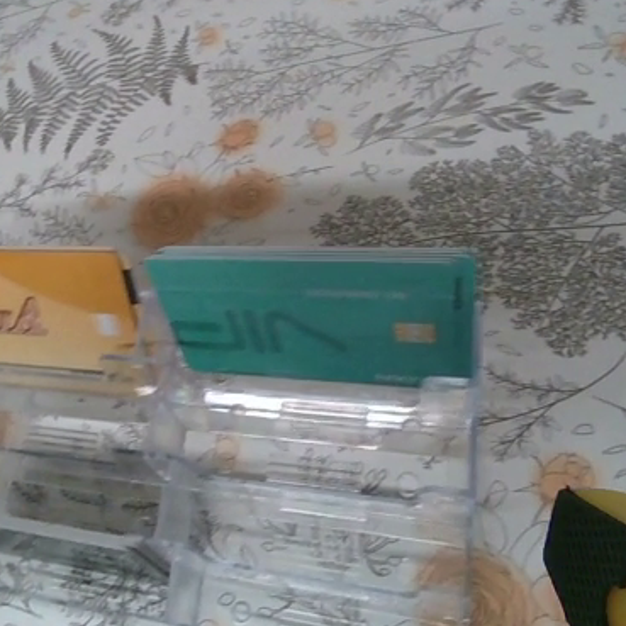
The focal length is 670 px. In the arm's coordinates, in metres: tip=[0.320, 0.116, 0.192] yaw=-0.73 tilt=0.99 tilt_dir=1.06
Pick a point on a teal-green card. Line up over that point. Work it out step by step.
Teal-green card: at (353, 316)
Where the gripper would land: (374, 595)
Gap right in the picture: about 0.014 m (measured in the arm's xy plane; from this camera angle, the point appears left of the landing spot)
Gap up in the picture: about 0.065 m
Picture right, in the arm's axes = (cos(yaw), sin(yaw)) = (cos(-0.73), sin(-0.73)) = (0.745, -0.667)
Picture up, in the arm's axes = (-sin(yaw), cos(yaw)) = (0.667, 0.745)
Move = gap right * picture right + gap up * picture up = 0.014 * (0.745, -0.667) + 0.065 * (0.667, 0.745) = (0.054, 0.039) m
New position = tip + move = (0.320, 0.116) + (0.054, 0.039) = (0.374, 0.155) m
Length of the move = sqrt(0.054^2 + 0.039^2) = 0.067 m
Already lined up (within 0.02 m)? 0.067 >= 0.02, so no
